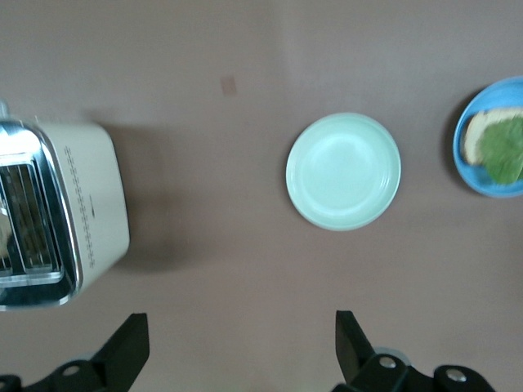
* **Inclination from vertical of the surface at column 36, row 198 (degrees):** 75
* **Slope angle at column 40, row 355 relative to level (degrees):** 0
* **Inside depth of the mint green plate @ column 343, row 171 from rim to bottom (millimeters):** 12
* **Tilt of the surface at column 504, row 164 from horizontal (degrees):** 22
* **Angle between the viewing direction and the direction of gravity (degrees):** 11
